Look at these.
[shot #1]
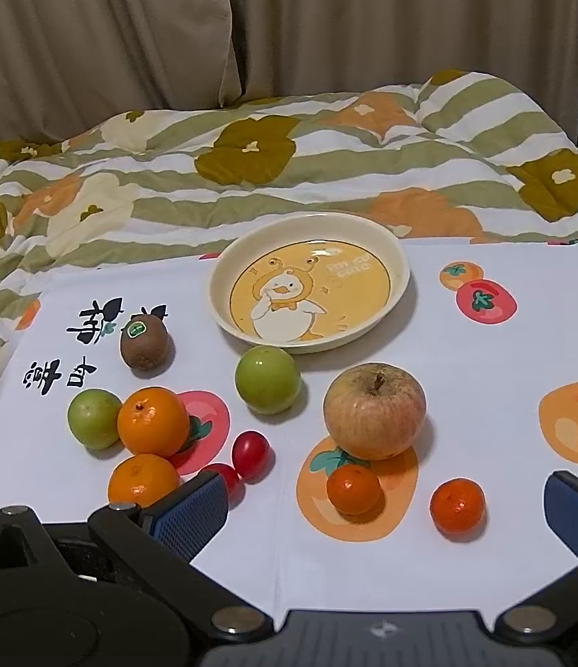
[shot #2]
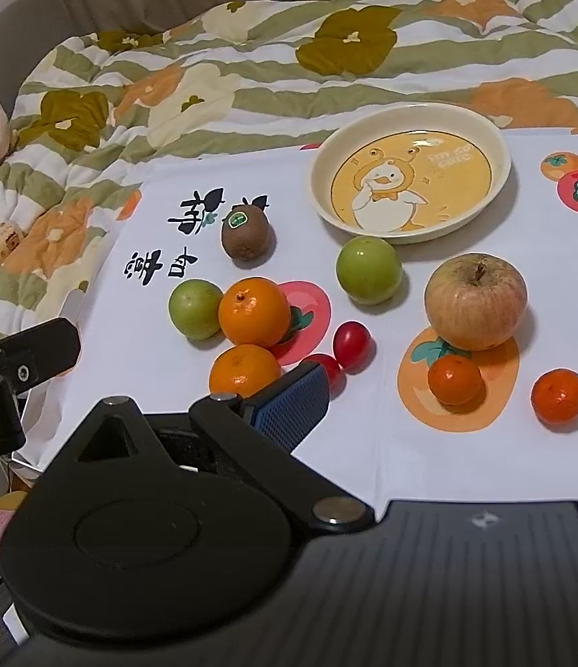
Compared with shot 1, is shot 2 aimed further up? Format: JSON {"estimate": "no"}
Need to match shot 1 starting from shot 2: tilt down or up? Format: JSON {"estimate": "up"}
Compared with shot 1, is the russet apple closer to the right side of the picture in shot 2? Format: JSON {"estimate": "yes"}
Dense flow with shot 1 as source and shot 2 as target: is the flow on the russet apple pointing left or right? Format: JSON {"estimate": "right"}
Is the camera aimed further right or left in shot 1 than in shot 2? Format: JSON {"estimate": "right"}
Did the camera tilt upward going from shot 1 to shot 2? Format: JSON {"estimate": "no"}
